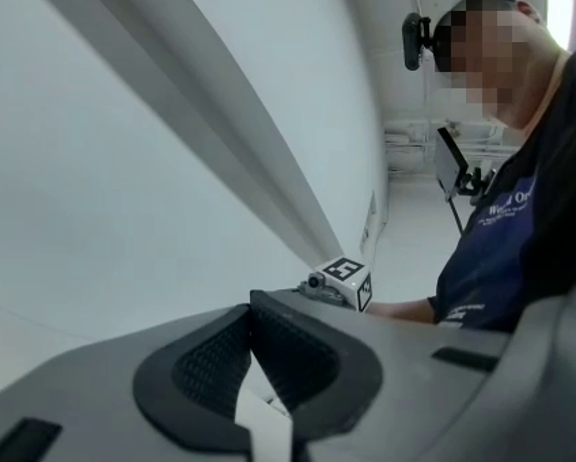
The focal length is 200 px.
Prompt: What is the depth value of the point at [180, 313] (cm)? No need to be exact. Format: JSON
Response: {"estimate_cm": 55}

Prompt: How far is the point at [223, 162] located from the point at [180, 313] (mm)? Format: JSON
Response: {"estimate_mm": 477}

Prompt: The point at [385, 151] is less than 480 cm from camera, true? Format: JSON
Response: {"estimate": true}

